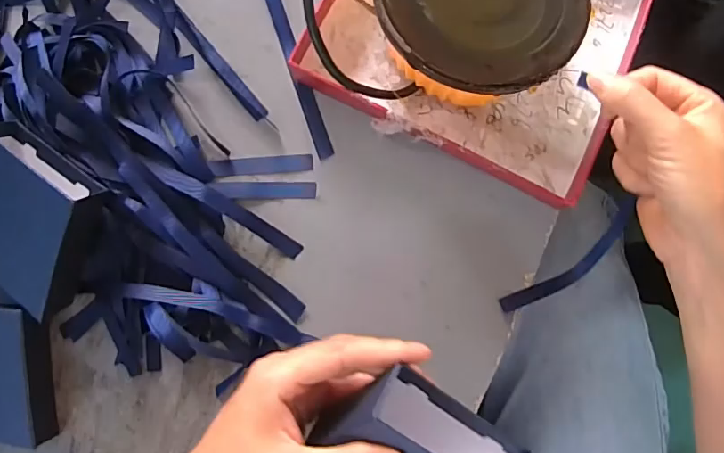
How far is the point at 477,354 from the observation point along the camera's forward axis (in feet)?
1.092

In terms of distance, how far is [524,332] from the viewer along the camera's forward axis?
42.9 cm

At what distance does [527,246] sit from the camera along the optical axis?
1.111 feet

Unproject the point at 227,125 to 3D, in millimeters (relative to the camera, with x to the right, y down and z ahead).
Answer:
(-85, -63, 337)

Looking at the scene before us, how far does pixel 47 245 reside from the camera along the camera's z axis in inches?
11.10

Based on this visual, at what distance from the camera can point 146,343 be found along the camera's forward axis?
32.6 cm

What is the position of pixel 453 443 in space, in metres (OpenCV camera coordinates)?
(0.044, 0.107, 0.254)

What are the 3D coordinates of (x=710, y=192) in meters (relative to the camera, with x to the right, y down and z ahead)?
(0.162, -0.016, 0.221)

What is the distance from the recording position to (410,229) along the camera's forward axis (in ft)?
1.108

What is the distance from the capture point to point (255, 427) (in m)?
0.250

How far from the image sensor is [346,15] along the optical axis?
0.339 m

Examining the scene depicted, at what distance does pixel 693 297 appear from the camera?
25.1 cm
